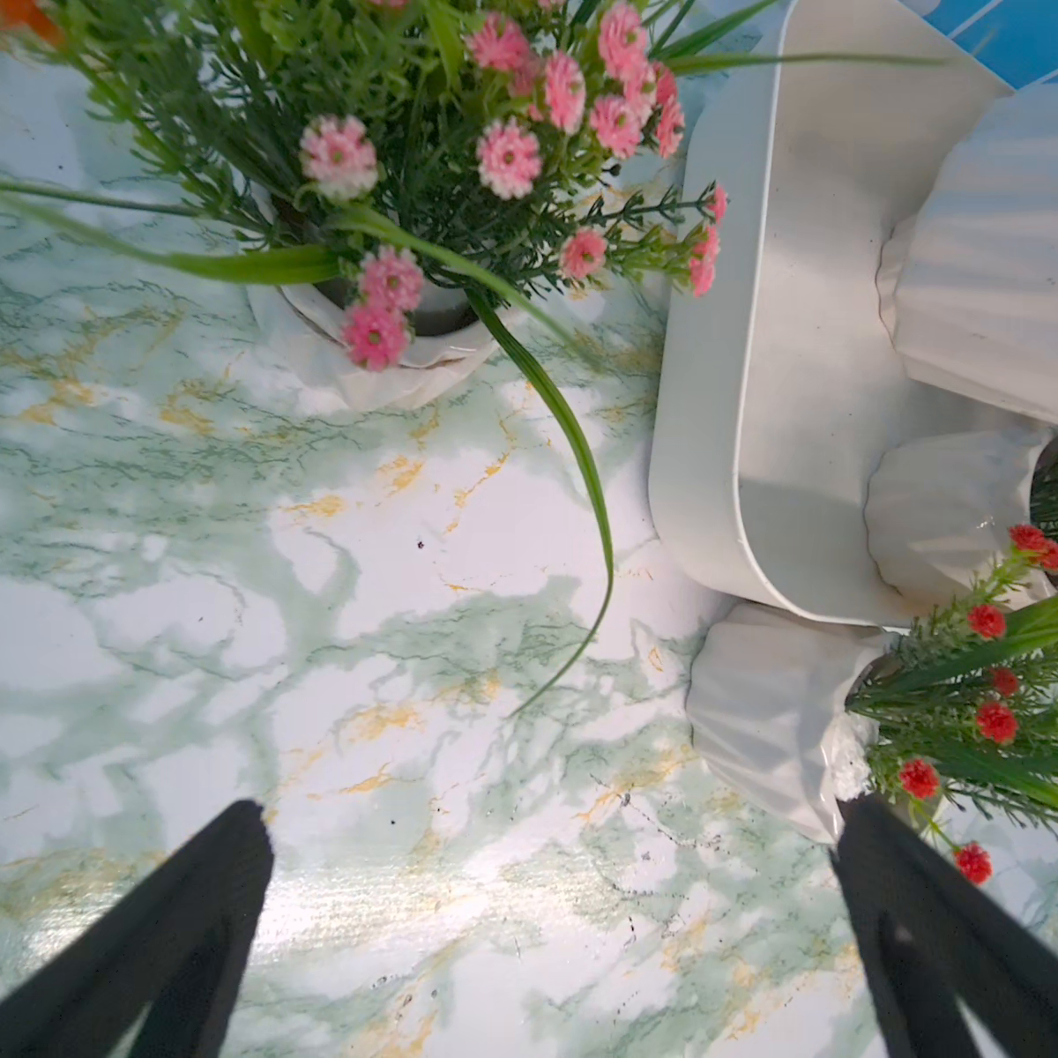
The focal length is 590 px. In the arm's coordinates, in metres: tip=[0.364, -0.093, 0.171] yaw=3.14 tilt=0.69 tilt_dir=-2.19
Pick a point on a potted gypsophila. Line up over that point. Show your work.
Potted gypsophila: at (1046, 714)
Where the gripper would land: (374, 664)
Gap right in the picture ~ 0.183 m
Gap up in the picture ~ -0.008 m
Picture right, in the arm's axes = (cos(yaw), sin(yaw)) = (cos(3.14), sin(3.14)) = (-1.000, 0.002)
Picture up, in the arm's axes = (-sin(yaw), cos(yaw)) = (-0.002, -1.000)
Move = gap right * picture right + gap up * picture up = 0.183 * (-1.000, 0.002) + (-0.008) * (-0.002, -1.000) = (-0.183, 0.008) m
Target = tip + move = (0.364, -0.093) + (-0.183, 0.008) = (0.181, -0.085) m
Length of the move = sqrt((-0.183)**2 + 0.008**2) = 0.183 m
Lined up to begin with (within 0.02 m)? 0.183 >= 0.02, so no
